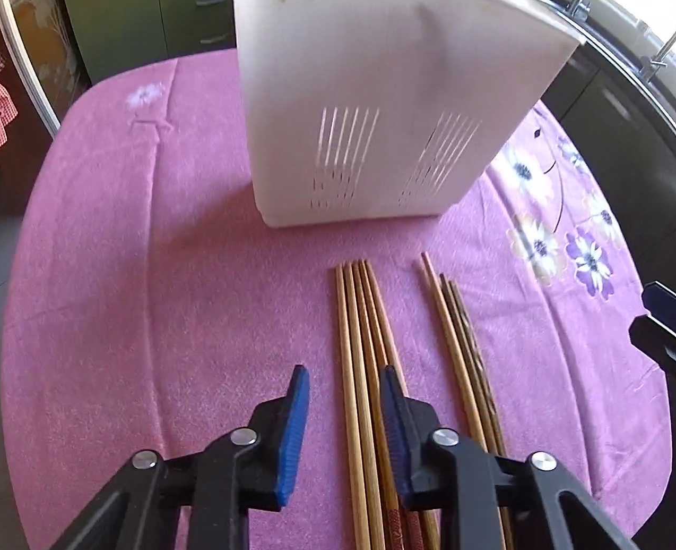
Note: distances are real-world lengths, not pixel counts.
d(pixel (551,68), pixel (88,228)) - 29.8 cm.
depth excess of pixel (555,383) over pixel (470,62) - 9.1 cm.
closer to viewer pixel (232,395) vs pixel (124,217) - Pixel (232,395).
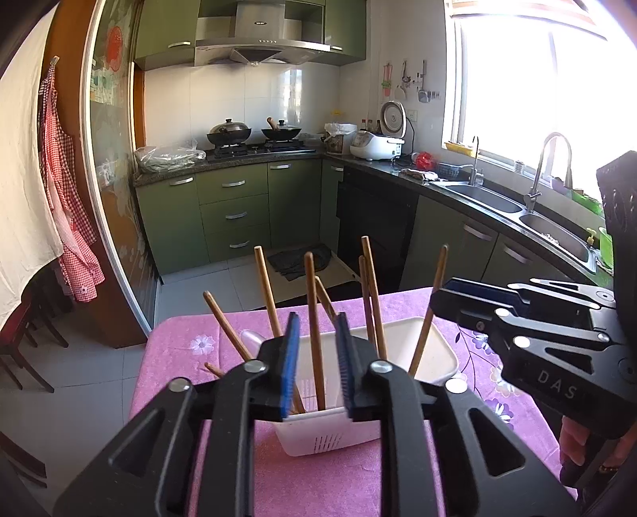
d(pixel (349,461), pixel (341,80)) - 251.6 cm.
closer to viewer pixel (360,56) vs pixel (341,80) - Pixel (360,56).
